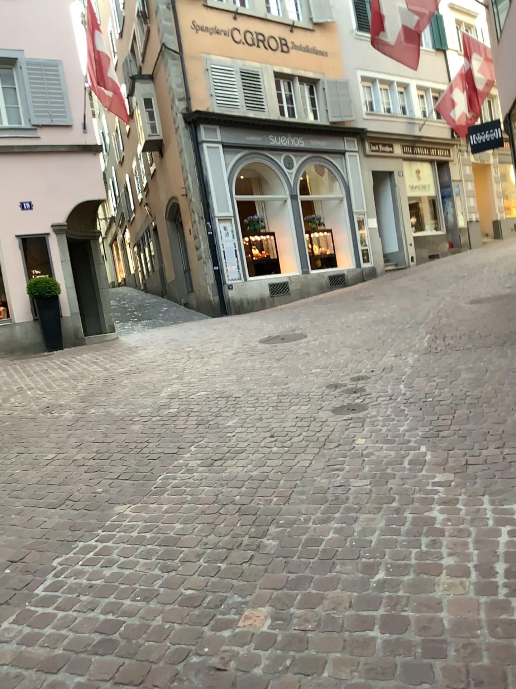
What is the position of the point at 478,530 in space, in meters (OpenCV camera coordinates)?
(0.92, 0.80, 2.38)

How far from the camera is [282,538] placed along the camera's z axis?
2650mm

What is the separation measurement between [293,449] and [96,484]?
1.29 metres

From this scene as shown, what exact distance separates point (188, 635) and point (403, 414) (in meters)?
2.47

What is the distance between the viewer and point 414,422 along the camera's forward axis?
154 inches

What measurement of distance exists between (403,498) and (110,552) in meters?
1.46

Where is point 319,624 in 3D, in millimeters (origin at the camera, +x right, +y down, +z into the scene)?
(219, 998, 1986)

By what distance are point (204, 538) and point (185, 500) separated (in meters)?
0.49

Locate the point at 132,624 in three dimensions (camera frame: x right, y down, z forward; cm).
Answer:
(-48, 110, 220)

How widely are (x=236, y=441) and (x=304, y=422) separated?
550 mm

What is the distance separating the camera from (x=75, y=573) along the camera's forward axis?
104 inches

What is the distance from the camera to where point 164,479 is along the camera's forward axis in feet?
11.8

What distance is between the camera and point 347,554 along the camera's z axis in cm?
240

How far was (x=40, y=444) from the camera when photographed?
4.69 metres

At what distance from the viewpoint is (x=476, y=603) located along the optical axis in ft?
6.35

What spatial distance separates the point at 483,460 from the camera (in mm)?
3080

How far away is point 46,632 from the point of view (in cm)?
223
